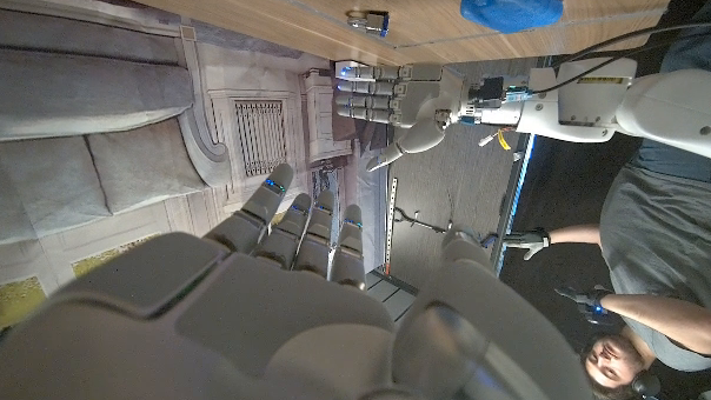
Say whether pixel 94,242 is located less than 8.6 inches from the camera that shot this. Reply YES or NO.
NO

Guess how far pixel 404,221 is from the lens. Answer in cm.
I'd say 172.5 centimeters.

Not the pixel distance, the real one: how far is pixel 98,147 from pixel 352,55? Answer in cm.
It comes to 59.9 centimeters.

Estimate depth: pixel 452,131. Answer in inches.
Roughly 55.7 inches.

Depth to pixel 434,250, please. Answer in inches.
About 64.9 inches.

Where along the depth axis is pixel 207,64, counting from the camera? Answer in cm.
About 60.6 centimeters from the camera.

